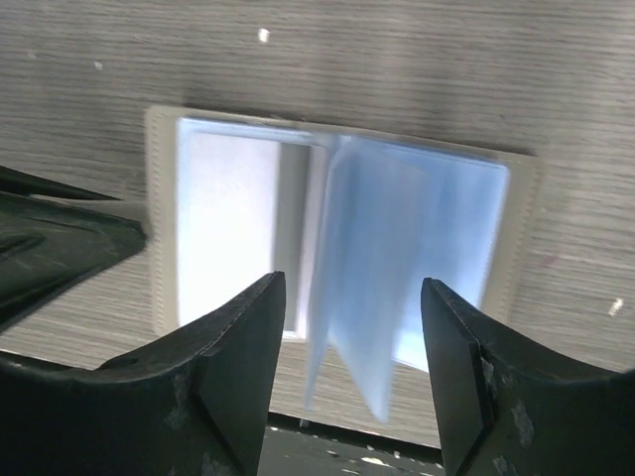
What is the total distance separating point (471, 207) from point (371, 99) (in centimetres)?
6.1

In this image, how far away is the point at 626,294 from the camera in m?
0.17

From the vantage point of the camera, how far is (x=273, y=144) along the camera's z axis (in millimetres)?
182

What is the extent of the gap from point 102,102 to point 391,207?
14.3 centimetres

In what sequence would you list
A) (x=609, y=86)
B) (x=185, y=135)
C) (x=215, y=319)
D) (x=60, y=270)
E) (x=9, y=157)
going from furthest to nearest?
(x=9, y=157)
(x=185, y=135)
(x=60, y=270)
(x=609, y=86)
(x=215, y=319)

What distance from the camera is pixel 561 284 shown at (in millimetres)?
174

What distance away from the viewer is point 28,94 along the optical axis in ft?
0.71

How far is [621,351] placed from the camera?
17.6 centimetres

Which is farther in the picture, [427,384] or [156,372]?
[427,384]

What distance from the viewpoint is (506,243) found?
175 millimetres

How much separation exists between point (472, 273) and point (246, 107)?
0.12m

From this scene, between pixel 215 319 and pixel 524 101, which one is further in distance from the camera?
pixel 524 101

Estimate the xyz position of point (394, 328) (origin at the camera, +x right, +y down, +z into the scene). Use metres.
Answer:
(0.036, 0.042, 0.197)

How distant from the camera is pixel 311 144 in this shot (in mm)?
183

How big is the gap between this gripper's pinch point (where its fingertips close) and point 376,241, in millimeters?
41

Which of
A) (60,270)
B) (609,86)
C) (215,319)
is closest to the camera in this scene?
(215,319)

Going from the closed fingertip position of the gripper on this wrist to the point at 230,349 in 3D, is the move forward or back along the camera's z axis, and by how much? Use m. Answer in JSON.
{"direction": "back", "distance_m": 0.058}

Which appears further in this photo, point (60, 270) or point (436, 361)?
point (60, 270)

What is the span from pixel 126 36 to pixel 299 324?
5.96 inches

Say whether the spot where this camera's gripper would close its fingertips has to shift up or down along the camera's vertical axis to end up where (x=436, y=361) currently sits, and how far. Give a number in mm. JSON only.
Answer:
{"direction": "down", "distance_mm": 17}

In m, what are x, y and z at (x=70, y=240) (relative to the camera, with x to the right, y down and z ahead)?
(-0.090, 0.001, 0.166)

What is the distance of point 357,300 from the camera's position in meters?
0.20

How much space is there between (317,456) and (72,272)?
0.526 feet

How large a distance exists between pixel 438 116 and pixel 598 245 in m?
0.09

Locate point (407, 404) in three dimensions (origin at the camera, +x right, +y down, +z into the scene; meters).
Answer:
(0.046, 0.085, 0.215)

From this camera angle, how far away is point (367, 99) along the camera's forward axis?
17.3 cm

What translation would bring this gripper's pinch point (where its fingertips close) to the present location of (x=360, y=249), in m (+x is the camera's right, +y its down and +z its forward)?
(0.008, -0.012, 0.040)
